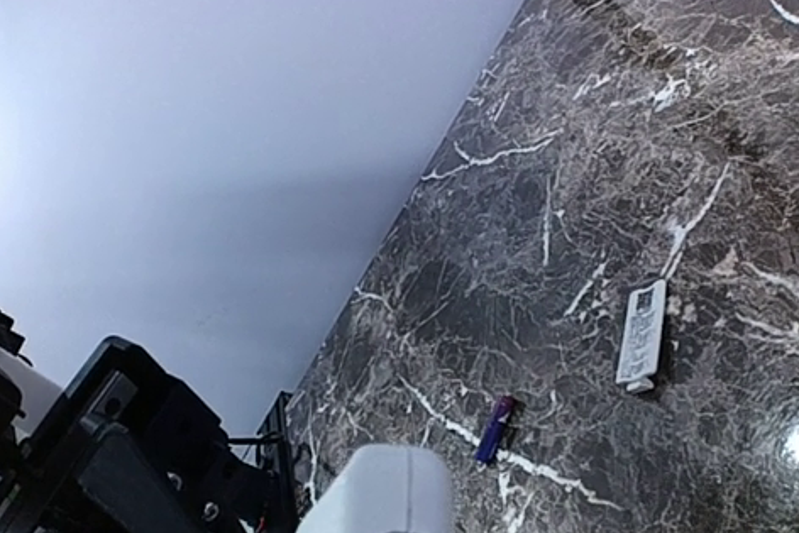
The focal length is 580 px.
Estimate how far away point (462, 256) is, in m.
0.493
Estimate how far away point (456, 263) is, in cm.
50.2
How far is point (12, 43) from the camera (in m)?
0.614
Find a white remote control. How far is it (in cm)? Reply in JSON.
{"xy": [642, 339], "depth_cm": 25.2}
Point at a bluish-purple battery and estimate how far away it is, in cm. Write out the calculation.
Location: (506, 405)
Edge pixels: (482, 461), (509, 397)
Size in pixels = sqrt((509 - 482)**2 + (461 - 397)**2) = 69 px
Real size ~ 4.1 cm
Distance from the camera = focal length * real size / size in pixels = 580 * 4.1 / 69 = 34.5 cm
